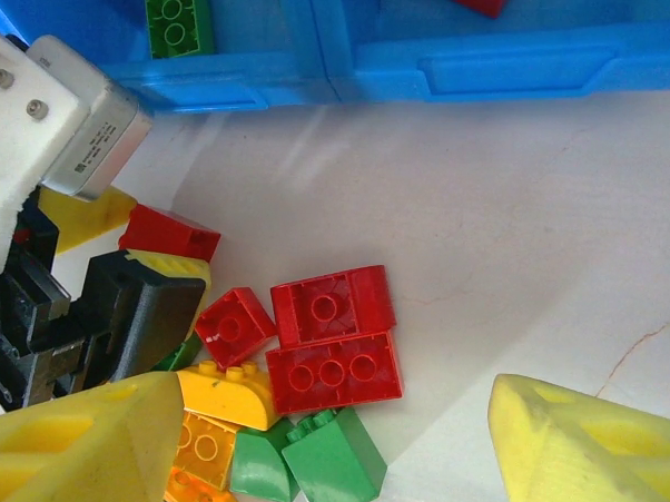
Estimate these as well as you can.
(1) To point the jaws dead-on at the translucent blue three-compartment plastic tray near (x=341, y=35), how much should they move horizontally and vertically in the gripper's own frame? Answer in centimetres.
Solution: The gripper should go 0.2 centimetres to the right and 6.7 centimetres up.
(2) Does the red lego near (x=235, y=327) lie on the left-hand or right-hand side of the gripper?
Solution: It's left for the red lego near (x=235, y=327).
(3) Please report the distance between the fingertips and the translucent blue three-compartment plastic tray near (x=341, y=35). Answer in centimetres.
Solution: roughly 14.0 centimetres
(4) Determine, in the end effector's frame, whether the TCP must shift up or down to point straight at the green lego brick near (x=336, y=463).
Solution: To aim directly at the green lego brick near (x=336, y=463), the end effector must shift, in its own frame, down.
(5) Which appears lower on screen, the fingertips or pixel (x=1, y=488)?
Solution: Pixel (x=1, y=488) is lower in the shot.
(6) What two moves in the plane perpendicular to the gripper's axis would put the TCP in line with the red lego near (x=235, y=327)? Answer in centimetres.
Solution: To line the gripper up with the red lego near (x=235, y=327) in its own frame, it should move 5.2 centimetres to the left and 7.3 centimetres down.
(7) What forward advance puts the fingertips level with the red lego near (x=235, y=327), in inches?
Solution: 4.5 inches ahead.
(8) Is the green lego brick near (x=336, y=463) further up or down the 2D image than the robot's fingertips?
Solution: In the 2D image, the green lego brick near (x=336, y=463) appears further down.
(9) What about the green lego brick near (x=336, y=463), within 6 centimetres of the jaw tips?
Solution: No.
